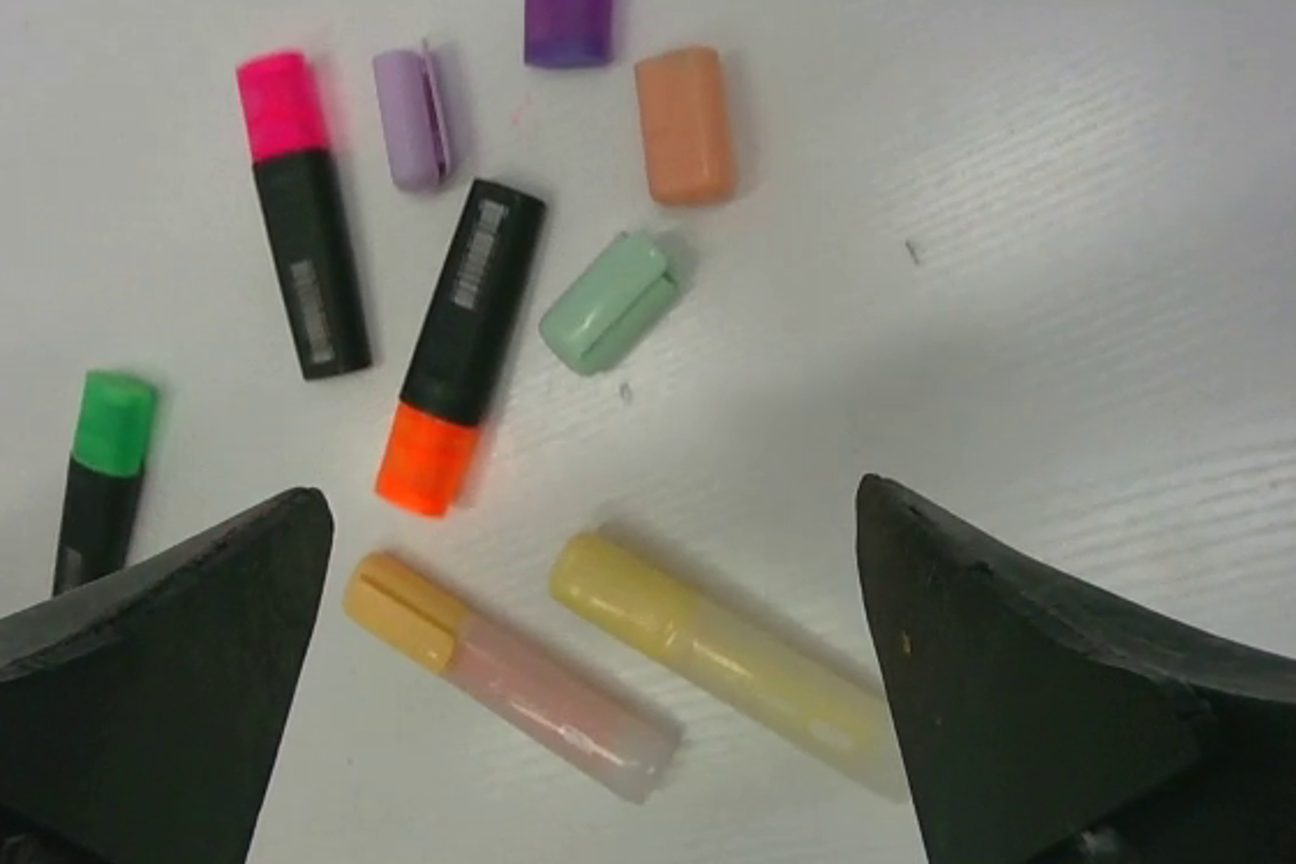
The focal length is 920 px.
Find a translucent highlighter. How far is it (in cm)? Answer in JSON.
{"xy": [620, 747], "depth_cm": 27.3}
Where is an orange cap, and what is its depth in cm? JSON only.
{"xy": [428, 449], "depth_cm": 28.1}
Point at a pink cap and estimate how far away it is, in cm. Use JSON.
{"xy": [276, 84], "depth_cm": 28.7}
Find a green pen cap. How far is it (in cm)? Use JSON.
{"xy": [116, 419], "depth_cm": 32.1}
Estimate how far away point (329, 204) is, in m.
0.292
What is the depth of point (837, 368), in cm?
25.6
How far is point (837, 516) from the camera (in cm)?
25.9
